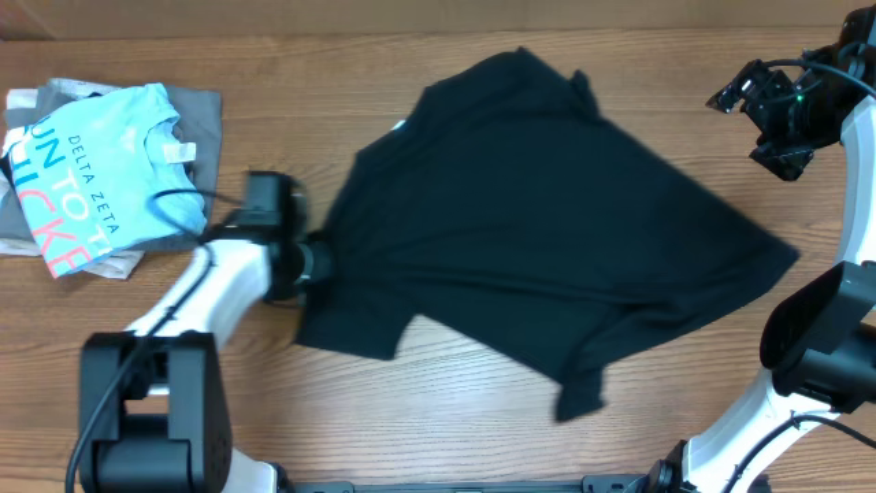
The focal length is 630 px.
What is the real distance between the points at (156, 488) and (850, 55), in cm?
74.1
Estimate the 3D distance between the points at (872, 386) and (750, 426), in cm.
11.5
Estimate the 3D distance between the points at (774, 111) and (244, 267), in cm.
60.2
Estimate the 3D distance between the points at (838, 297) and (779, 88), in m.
0.352
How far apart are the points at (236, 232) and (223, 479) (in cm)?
25.7
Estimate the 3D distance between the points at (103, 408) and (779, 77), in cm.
75.2
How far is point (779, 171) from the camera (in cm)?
76.1
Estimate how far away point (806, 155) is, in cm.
73.3
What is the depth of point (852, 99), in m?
0.568
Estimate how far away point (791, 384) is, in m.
0.521
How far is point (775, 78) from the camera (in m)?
0.715
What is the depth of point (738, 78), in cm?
72.9
